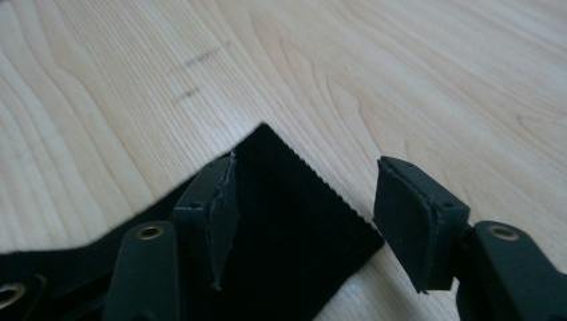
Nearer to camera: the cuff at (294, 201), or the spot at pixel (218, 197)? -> The spot at pixel (218, 197).
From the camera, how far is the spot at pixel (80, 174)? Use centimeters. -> Approx. 13.5 cm.
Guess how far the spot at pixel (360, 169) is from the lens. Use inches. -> Approx. 5.0 in.
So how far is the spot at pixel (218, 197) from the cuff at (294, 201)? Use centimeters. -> Approx. 3.1 cm.
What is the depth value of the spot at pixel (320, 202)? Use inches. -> Approx. 3.8 in.
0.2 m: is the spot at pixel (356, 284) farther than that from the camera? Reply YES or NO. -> NO.
